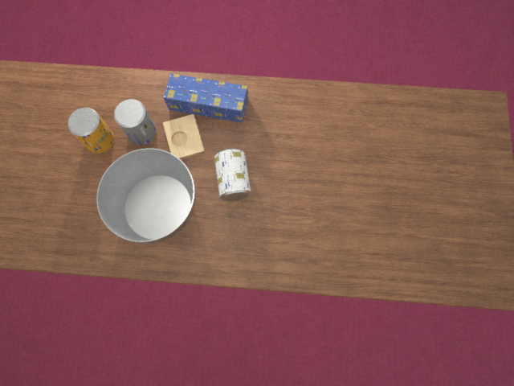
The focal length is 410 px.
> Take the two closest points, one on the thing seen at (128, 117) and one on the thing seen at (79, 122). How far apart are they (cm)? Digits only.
3.5
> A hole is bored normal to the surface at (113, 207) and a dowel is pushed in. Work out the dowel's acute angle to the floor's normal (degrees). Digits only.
74
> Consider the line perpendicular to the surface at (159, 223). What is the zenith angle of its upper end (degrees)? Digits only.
0
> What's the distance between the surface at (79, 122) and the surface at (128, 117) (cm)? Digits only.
11.4
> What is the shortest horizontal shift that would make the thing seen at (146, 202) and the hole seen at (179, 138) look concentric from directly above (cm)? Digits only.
18.1
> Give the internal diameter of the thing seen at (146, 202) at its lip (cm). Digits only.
20.9
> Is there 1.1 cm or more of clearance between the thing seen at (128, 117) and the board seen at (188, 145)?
yes
